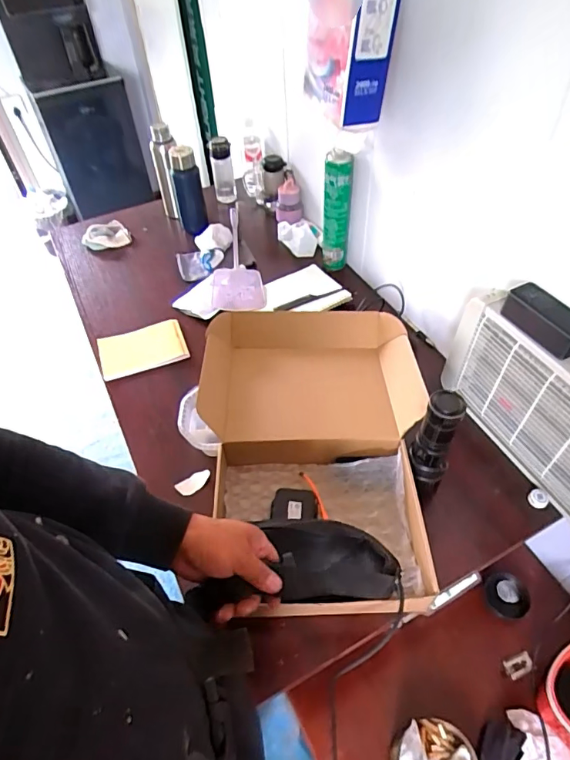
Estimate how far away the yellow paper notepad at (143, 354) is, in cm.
109.6
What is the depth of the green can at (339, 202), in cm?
116.9
